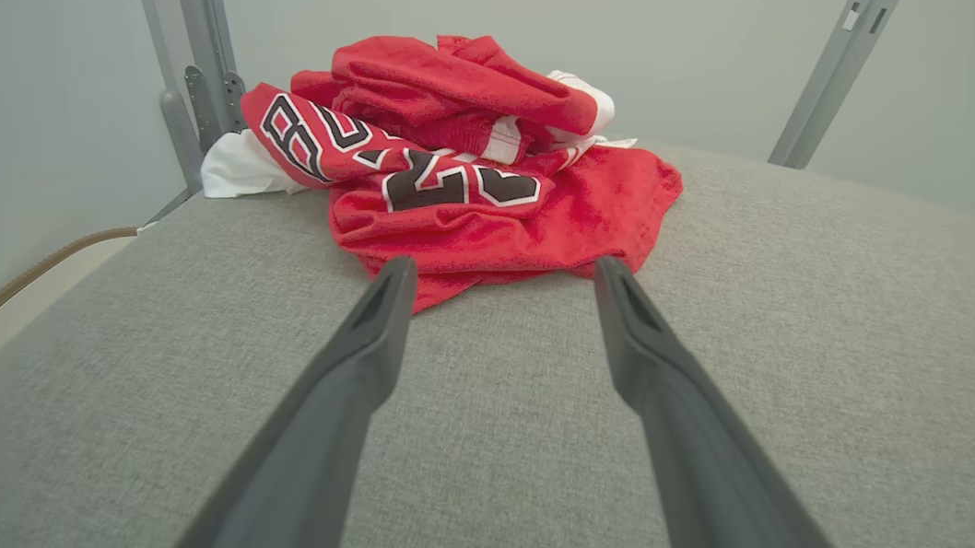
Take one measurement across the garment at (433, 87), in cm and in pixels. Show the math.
True span ~ 17.5 cm
Opposite edges: (332, 68), (608, 122)
Span in the image = sqrt((608 - 332)**2 + (122 - 68)**2) = 281 px
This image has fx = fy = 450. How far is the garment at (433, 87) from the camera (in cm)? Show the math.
Depth = focal length * true span / span in the image = 450 * 17.5 / 281 = 28.0 cm
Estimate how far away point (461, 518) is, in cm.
15.4
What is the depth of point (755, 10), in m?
0.647
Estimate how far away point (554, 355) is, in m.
0.207
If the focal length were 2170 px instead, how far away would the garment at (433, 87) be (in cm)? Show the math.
Depth = focal length * true span / span in the image = 2170 * 17.5 / 281 = 135.1 cm
